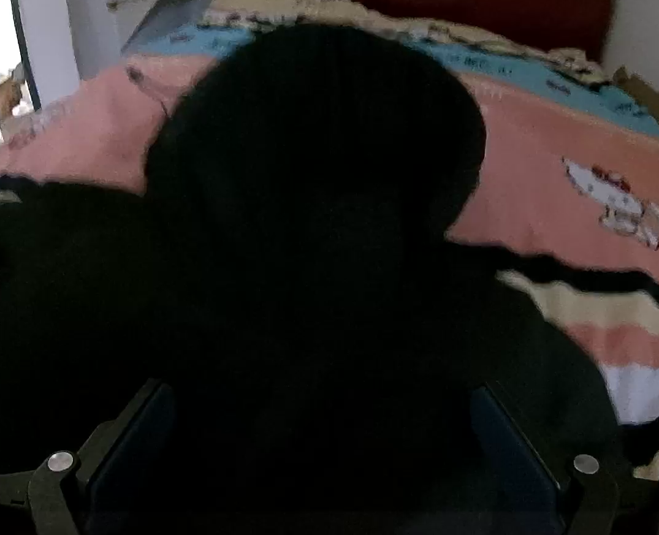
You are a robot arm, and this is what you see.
point x=442, y=190 depth	0.29 m
point x=236, y=208 distance from viewpoint	0.26 m
point x=596, y=308 camera range	0.29 m
measured depth of point x=628, y=350	0.26 m
